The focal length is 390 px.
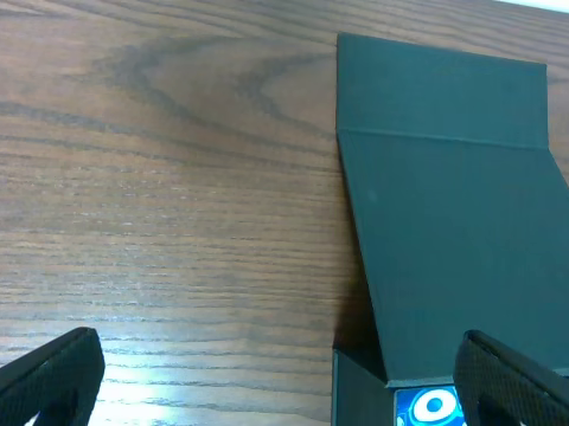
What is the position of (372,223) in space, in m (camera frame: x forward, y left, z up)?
(0.259, -0.059, -0.007)

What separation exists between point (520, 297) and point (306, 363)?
152 mm

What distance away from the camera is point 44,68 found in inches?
9.80

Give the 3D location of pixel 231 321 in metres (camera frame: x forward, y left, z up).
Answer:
(0.269, 0.037, -0.076)

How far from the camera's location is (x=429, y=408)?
0.852 ft

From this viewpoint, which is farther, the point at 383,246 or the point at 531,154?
the point at 531,154

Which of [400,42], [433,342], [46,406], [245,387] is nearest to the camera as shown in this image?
[46,406]

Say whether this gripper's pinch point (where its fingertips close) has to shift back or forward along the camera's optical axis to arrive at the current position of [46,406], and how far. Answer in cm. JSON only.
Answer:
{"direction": "back", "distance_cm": 2.1}

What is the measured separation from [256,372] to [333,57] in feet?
0.80

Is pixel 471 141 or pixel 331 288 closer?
pixel 331 288

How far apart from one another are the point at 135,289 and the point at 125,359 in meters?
0.05

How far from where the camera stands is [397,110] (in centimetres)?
31.0

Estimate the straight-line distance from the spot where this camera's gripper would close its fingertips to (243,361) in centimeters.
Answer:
19.0

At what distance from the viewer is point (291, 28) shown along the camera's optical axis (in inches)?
11.57

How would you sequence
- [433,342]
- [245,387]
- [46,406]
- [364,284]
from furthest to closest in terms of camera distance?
[364,284], [245,387], [433,342], [46,406]

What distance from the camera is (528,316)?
247 mm

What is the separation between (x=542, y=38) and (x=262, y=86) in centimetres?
27.0

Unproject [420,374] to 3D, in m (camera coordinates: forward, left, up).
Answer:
(0.211, -0.074, -0.088)

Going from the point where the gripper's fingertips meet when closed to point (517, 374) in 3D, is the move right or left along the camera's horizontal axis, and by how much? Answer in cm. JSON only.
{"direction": "right", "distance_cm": 4.7}

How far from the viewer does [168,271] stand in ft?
0.86

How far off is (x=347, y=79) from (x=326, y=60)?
2.2cm

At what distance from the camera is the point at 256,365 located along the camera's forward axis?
272mm

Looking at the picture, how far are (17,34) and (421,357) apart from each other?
1.056ft

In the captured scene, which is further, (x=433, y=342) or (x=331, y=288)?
(x=331, y=288)

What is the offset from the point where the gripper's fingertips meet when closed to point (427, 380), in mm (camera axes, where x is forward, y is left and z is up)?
(115, -81, -58)

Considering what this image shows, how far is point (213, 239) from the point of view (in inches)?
10.62

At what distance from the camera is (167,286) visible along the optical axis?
0.853 ft
